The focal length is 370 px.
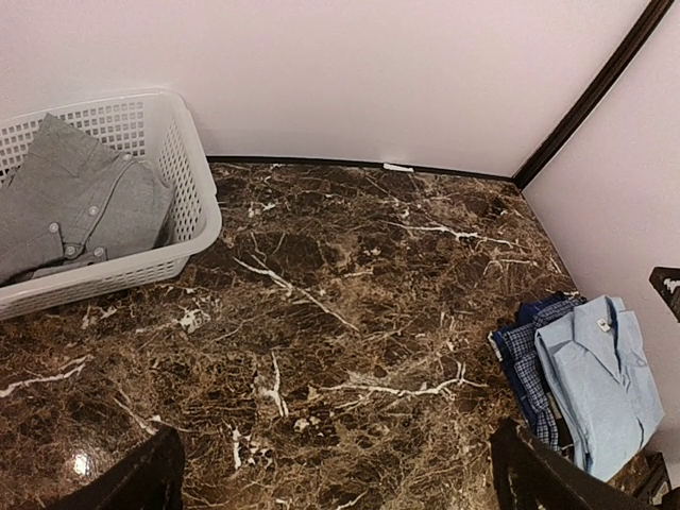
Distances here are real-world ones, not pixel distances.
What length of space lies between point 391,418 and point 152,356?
0.263 m

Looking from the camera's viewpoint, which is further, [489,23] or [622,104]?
[622,104]

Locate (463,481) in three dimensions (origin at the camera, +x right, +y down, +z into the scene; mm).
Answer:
(155, 262, 349)

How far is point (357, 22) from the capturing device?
0.411m

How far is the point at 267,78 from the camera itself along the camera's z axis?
0.448 metres

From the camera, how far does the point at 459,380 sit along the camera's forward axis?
0.426 meters

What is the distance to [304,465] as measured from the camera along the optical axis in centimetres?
31.7

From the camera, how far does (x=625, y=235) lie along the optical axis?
1.905 ft

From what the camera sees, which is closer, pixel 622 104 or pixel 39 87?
pixel 39 87

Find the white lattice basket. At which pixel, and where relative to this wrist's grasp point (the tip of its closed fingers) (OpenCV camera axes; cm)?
[188, 149], offset (-15.5, -16.9, 26.8)

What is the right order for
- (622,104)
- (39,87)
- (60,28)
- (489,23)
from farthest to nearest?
(622,104) → (489,23) → (39,87) → (60,28)

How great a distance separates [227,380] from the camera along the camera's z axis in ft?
1.127

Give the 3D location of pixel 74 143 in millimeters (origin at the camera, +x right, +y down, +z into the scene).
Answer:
(-320, -141, 364)

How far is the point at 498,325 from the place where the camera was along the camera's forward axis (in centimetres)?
50.2

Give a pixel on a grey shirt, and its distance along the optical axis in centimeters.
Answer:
(74, 203), 36.0 centimeters

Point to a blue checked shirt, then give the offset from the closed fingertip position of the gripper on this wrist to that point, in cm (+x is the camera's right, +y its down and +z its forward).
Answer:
[520, 362], offset (24.0, 8.2, 31.9)

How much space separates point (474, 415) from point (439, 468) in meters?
0.086

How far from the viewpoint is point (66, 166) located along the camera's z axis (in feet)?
1.207

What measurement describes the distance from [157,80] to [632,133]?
0.850 meters

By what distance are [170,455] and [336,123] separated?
0.539m
